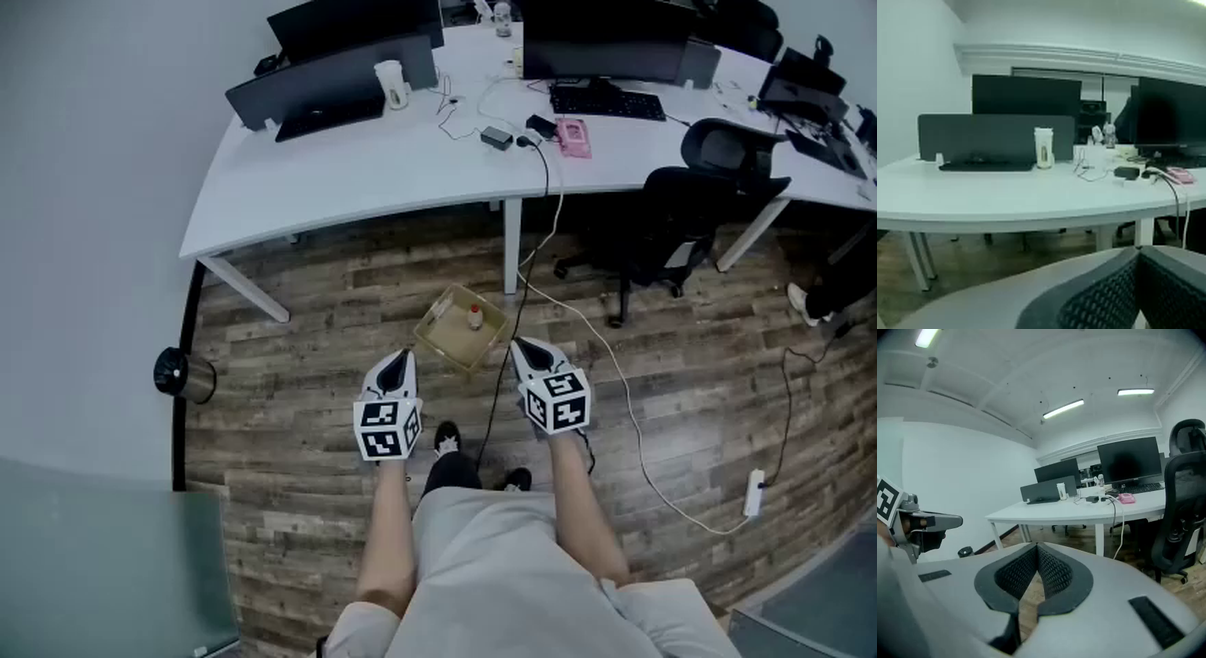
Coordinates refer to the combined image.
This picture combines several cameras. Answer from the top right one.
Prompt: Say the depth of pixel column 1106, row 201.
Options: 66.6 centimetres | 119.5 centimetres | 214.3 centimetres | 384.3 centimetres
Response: 66.6 centimetres

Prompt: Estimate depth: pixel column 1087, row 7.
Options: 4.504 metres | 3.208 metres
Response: 3.208 metres

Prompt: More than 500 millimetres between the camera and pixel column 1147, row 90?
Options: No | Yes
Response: Yes

